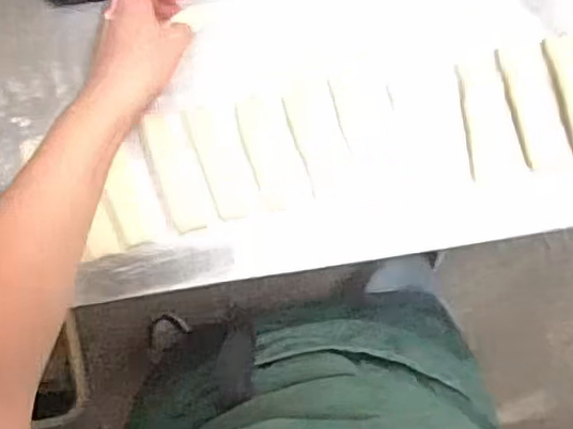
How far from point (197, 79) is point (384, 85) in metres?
0.16

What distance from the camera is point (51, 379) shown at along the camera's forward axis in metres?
0.76

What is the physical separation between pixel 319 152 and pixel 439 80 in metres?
0.12

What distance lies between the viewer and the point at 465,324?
1.40 meters

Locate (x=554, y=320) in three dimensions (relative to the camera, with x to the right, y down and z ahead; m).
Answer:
(0.558, 0.225, 1.382)

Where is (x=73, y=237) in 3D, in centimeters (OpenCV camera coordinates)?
(-13.1, 1.4, 38.6)

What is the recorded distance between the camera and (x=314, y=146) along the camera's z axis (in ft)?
1.80

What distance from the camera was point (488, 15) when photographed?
0.56 meters

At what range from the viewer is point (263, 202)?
1.805ft

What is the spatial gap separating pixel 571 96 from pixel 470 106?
0.280 ft

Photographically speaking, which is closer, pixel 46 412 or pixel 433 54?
pixel 433 54

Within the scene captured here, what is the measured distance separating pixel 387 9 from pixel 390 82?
0.198 feet

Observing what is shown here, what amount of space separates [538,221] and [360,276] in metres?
0.56

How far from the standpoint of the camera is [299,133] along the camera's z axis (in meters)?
0.55

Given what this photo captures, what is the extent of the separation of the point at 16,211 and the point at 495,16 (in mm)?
421

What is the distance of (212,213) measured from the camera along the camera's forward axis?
0.54m

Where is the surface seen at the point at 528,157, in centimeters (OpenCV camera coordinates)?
(20.1, -4.7, 55.6)

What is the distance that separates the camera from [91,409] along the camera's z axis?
30.39 inches

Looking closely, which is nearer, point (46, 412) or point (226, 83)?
point (226, 83)

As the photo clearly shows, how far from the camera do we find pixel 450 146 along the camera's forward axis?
55.6cm
